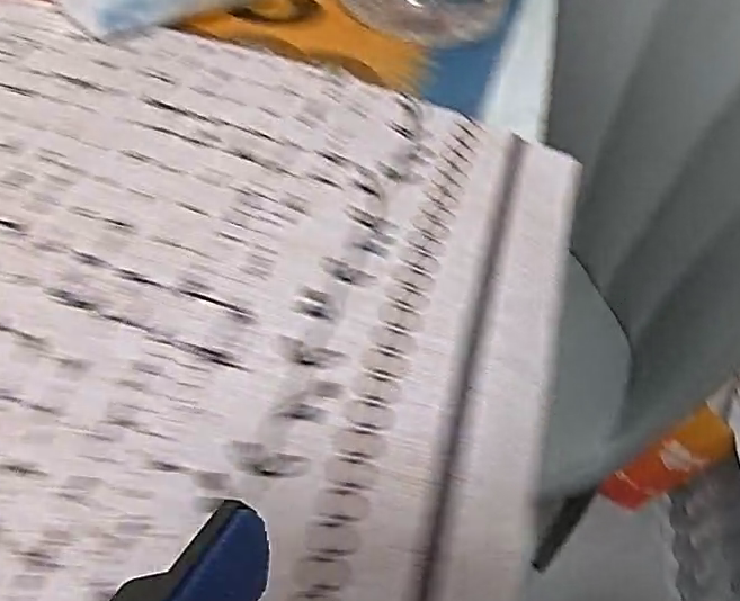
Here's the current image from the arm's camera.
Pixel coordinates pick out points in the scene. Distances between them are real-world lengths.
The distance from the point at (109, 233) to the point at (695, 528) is 1021 mm.
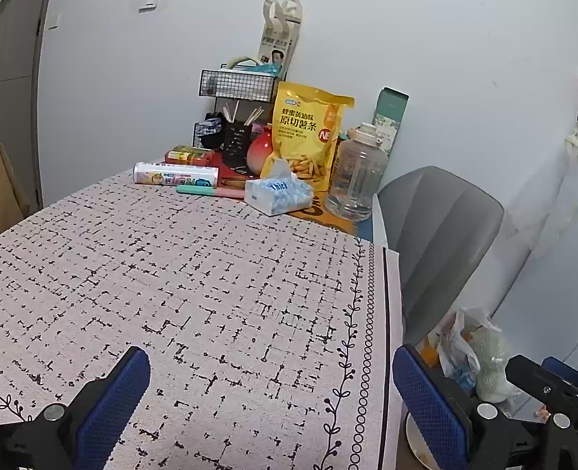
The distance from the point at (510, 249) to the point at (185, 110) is 1452 mm.
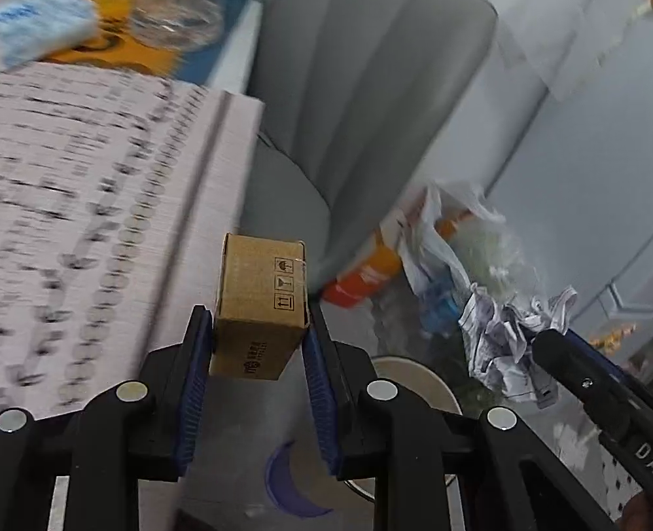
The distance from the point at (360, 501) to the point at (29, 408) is 500 mm.
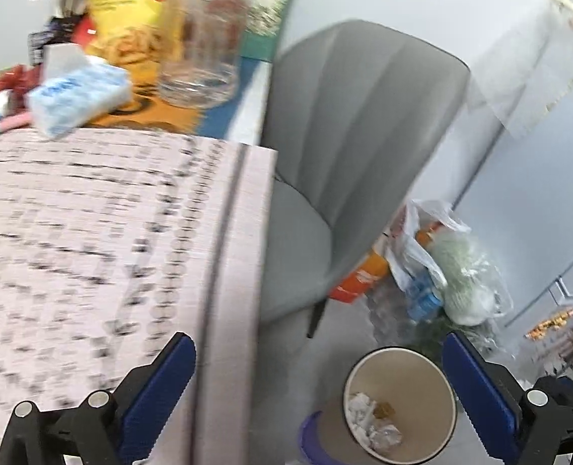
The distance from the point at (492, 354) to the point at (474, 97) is 777 mm.
